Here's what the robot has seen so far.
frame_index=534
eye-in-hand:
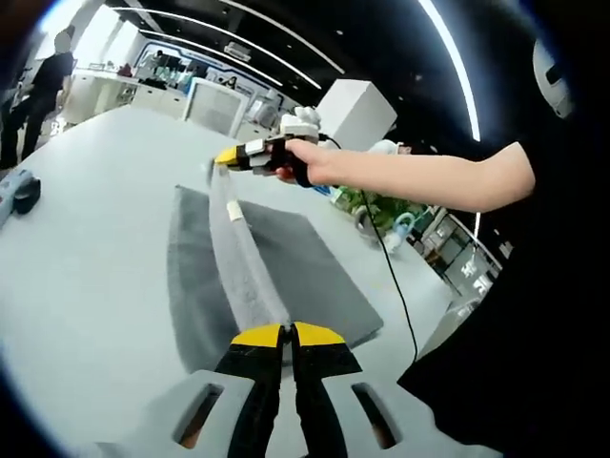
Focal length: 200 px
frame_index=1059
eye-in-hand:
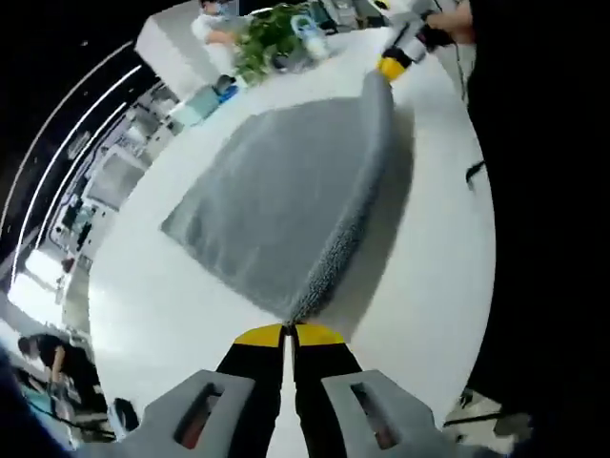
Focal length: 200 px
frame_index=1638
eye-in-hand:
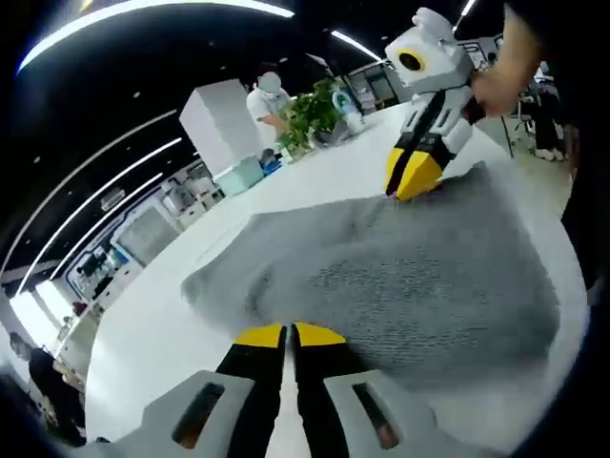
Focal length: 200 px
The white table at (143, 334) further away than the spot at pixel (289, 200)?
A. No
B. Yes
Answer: A
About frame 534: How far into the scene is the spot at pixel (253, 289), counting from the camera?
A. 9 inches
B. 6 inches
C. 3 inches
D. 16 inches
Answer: B
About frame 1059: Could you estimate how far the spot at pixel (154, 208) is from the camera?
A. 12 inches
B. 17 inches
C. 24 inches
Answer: B
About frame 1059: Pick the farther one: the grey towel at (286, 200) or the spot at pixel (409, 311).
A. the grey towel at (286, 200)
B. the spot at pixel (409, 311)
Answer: A
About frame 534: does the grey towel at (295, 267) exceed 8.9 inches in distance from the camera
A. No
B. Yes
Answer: B
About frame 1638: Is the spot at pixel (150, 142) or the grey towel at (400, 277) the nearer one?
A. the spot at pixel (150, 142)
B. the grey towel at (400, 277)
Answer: B
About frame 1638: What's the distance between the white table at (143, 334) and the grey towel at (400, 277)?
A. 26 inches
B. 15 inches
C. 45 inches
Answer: B
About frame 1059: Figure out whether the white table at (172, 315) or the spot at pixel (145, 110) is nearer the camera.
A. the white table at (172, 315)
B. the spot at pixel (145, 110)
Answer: A
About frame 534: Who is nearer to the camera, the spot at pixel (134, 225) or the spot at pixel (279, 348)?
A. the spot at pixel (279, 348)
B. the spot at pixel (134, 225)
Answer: A
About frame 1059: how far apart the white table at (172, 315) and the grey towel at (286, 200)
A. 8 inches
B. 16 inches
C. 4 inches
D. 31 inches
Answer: A
